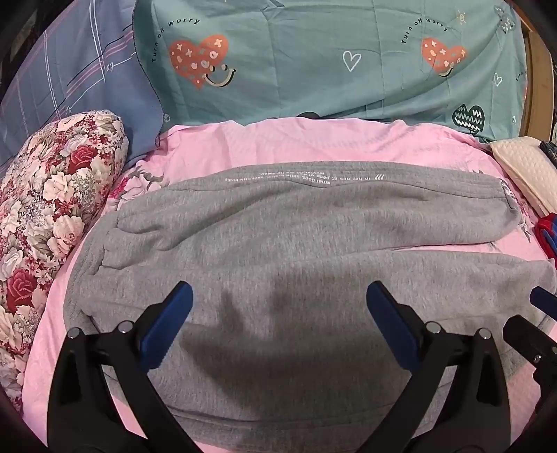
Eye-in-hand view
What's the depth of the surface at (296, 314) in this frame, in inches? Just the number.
6
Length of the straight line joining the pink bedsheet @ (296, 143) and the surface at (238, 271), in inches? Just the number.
11
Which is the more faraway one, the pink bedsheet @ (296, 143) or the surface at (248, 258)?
pink bedsheet @ (296, 143)
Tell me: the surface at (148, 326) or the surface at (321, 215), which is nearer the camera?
surface at (148, 326)
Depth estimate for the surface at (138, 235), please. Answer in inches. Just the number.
8
